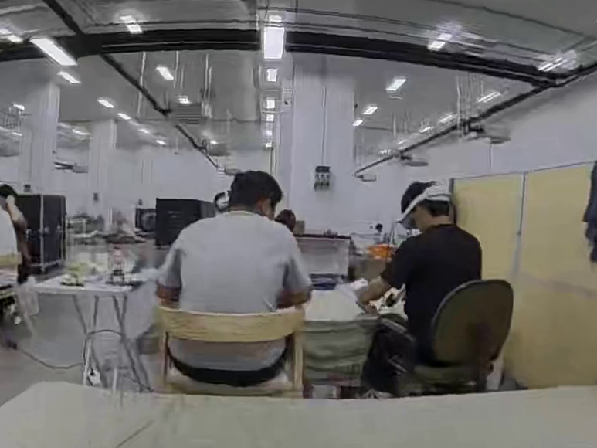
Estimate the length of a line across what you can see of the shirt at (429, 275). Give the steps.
Physical span ≈ 44.8 cm
Opposite edges: (405, 310), (463, 230)
Apparent span = √((463 − 405)² + (310 − 230)²) = 99 px
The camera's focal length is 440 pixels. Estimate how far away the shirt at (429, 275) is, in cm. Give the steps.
Distance from the camera = focal length × physical span ÷ apparent span = 440 × 44.8 ÷ 99 = 199.1 cm
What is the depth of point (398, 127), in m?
7.965
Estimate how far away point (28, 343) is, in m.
2.957
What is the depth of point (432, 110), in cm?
811.8
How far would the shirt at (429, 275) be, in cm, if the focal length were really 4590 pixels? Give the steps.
Distance from the camera = focal length × physical span ÷ apparent span = 4590 × 44.8 ÷ 99 = 2077.1 cm
